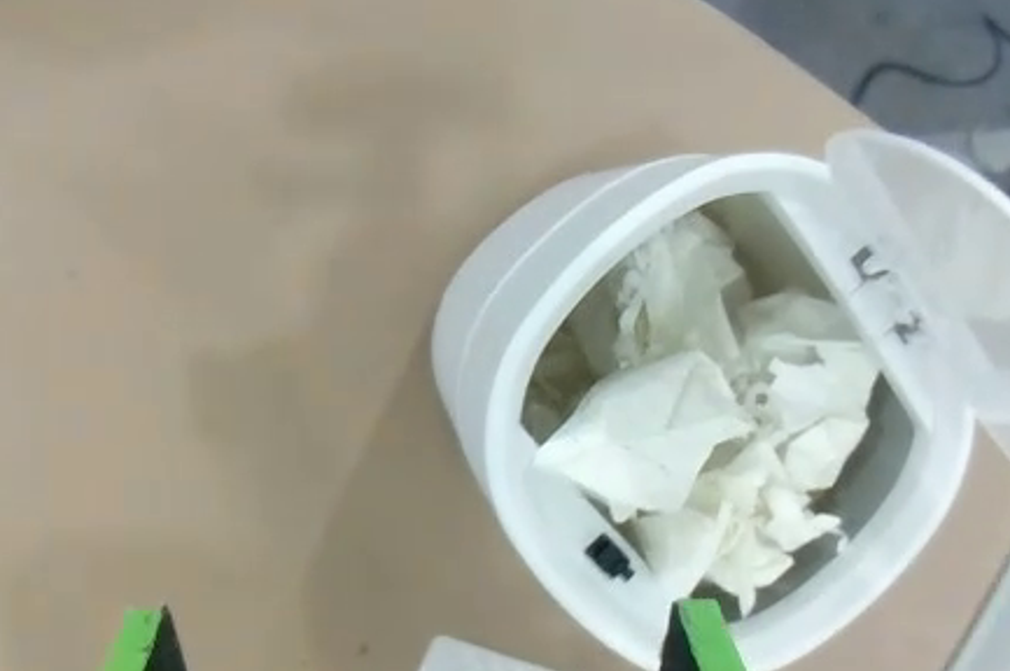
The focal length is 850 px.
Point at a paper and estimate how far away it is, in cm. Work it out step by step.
Location: (719, 432)
Endpoints: (593, 494), (712, 366)
Size in the image = √((712 - 593)² + (494 - 366)²) = 175 px
Physical size ≈ 4.7 cm
Depth = focal length × physical size / size in the image = 850 × 4.7 / 175 = 22.8 cm
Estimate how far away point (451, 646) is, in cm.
34.4
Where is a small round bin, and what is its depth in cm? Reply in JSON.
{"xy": [521, 478], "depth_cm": 20.2}
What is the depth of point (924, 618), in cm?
40.2
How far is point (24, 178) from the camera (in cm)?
27.8
